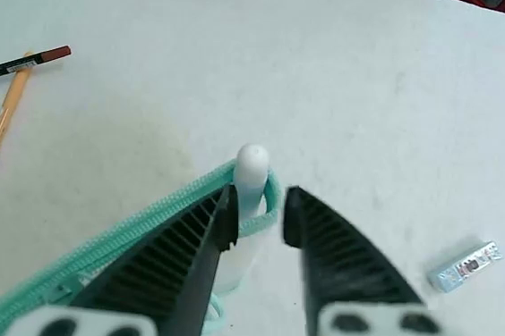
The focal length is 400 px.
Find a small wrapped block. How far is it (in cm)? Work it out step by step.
Location: (468, 265)
Edge pixels: (432, 285), (498, 250)
Apparent size = sqrt((498 - 432)^2 + (285 - 250)^2) = 75 px
Physical size ≈ 6.7 cm
Depth = focal length * physical size / apparent size = 400 * 6.7 / 75 = 35.7 cm
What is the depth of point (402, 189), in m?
0.368
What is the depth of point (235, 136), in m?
0.379
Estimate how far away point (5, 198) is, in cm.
34.8
